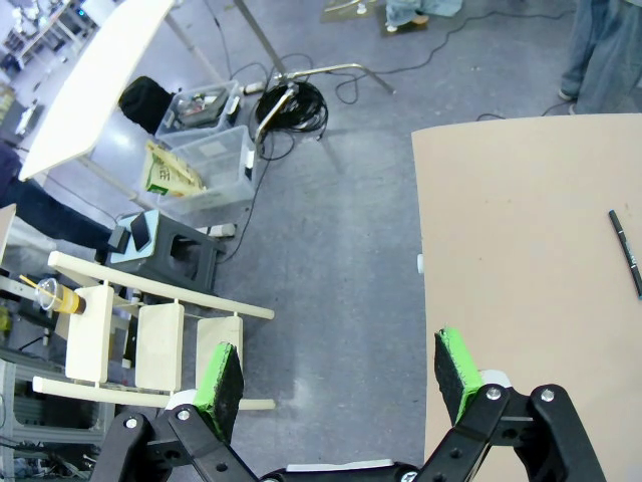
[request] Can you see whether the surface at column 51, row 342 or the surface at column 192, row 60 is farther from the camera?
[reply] That would be the surface at column 192, row 60.
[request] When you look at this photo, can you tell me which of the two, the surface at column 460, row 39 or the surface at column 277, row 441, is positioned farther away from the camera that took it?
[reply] The surface at column 460, row 39 sits farther back.
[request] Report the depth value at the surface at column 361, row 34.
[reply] The camera is 2.00 meters from the surface at column 361, row 34.
